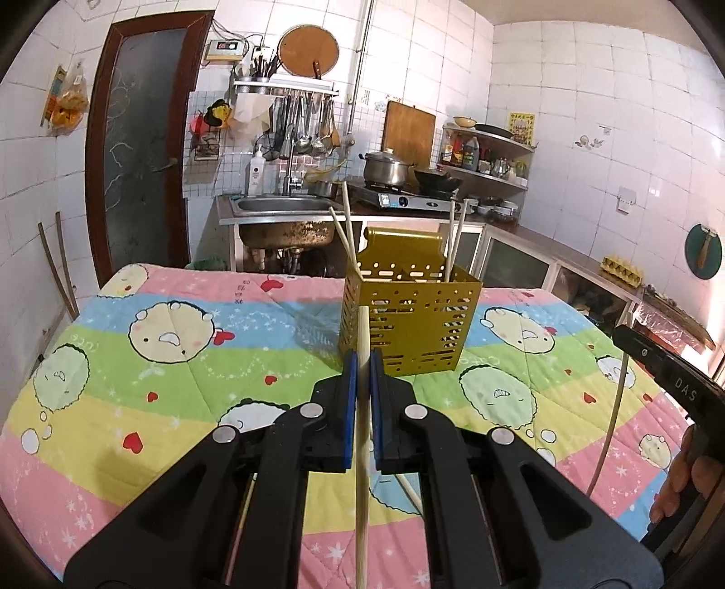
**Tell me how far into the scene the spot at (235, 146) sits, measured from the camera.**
~125.1 cm.

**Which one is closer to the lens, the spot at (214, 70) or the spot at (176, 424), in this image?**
The spot at (176, 424).

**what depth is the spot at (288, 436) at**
~6.3 cm.

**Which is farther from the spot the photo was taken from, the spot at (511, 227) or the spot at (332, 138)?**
The spot at (511, 227).

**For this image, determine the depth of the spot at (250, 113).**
~108.2 cm.

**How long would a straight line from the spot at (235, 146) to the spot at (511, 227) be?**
~183.1 cm.

